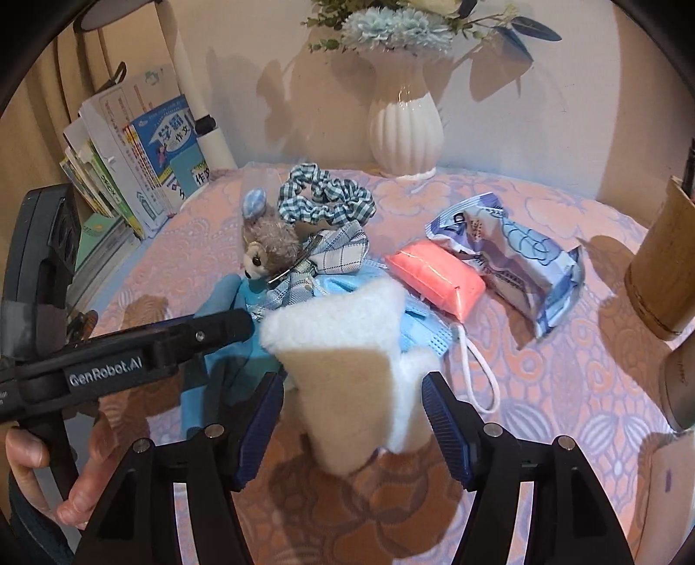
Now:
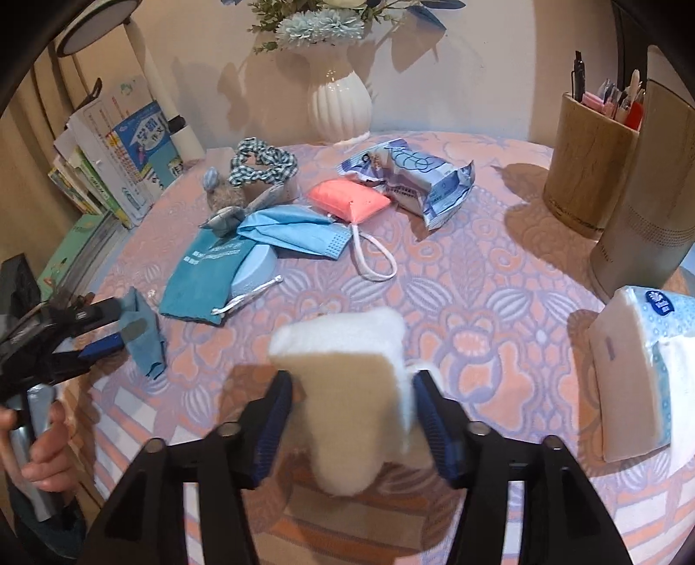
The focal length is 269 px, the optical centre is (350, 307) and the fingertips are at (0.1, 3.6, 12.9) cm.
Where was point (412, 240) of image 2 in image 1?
[512, 346]
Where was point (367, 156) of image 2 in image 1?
[462, 217]
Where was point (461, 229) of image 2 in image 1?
[561, 334]
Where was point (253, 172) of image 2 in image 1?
[314, 207]
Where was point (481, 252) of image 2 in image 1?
[579, 367]
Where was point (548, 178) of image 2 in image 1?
[635, 266]
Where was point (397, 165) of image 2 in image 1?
[511, 246]
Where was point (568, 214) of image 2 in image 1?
[651, 314]
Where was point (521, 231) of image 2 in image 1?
[613, 336]
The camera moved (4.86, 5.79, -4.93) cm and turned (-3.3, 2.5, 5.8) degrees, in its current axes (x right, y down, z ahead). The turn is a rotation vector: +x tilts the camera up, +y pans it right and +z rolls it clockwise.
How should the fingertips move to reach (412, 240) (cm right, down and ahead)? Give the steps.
Match in image 1: (512, 346)
Lens distortion: too large to triangulate
Estimated depth ≈ 19.9 cm
Right of the camera ≈ 4.8 cm
Down from the camera ≈ -5.2 cm
Offset = (right, down, depth) - fingertips = (4.8, -5.2, 19.9) - (0.1, 3.6, 12.9) = (4.7, -8.8, 7.0) cm
Is that point where the fingertips would close? no
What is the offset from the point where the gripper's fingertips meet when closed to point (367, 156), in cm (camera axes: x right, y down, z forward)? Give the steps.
Match in image 1: (462, 217)
Lens distortion: too large to triangulate
Estimated depth ≈ 21.9 cm
Right of the camera ≈ 1.6 cm
Down from the camera ≈ -13.9 cm
Offset = (right, down, depth) - fingertips = (1.6, -13.9, 21.9) - (0.1, 3.6, 12.9) = (1.5, -17.5, 9.0) cm
Is that point where the fingertips would close? no
